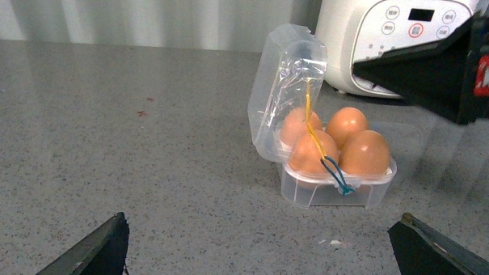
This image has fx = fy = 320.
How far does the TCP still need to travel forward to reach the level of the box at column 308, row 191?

14.1 cm

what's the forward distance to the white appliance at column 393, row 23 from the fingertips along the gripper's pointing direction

38.0 cm

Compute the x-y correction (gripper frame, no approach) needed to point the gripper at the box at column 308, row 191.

right 5.6 cm, then down 9.0 cm

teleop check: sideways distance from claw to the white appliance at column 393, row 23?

right 20.8 cm

